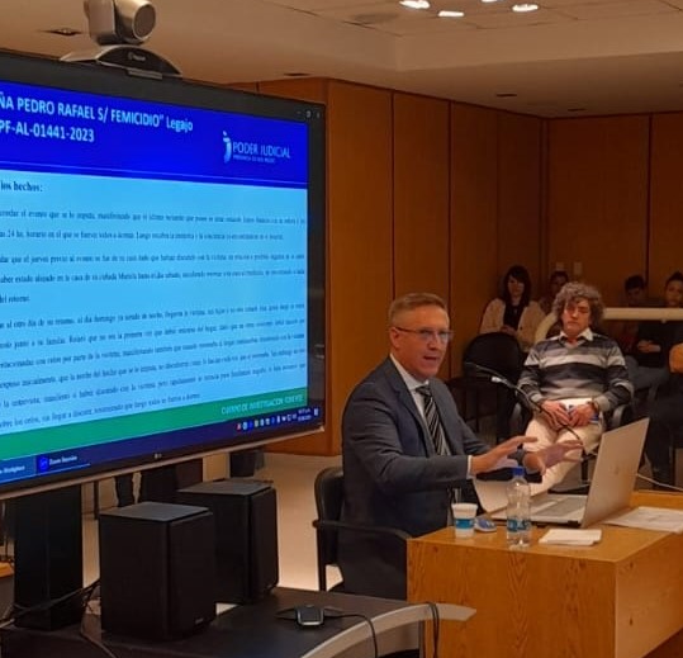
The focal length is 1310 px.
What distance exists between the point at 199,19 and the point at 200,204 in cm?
493

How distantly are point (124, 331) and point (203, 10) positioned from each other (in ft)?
16.9

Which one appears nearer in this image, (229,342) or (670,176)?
(229,342)

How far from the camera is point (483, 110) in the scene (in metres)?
11.1

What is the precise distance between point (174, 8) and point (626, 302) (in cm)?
612

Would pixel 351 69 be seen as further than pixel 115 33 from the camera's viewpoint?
Yes

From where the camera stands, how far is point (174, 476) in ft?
8.90

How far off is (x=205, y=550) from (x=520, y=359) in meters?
8.05

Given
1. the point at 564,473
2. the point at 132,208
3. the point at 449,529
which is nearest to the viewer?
the point at 132,208

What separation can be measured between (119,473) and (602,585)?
151cm

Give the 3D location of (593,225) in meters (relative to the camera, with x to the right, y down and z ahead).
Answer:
(2.34, -0.97, 12.11)

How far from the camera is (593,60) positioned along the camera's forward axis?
27.4 ft

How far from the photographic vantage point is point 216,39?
740 centimetres

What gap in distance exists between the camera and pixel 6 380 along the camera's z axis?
1997 mm

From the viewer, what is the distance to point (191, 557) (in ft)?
7.17

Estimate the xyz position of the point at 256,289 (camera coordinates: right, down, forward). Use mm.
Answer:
(-158, -73, 2448)

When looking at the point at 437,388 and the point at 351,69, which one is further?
the point at 351,69

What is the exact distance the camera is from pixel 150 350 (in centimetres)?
222

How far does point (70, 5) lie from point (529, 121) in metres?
6.40

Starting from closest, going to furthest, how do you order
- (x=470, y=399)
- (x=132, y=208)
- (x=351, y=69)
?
(x=132, y=208) → (x=351, y=69) → (x=470, y=399)

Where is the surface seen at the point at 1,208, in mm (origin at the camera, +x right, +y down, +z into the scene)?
(-503, -178, 1964)

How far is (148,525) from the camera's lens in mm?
2145

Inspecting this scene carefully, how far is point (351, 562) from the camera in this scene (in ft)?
12.7
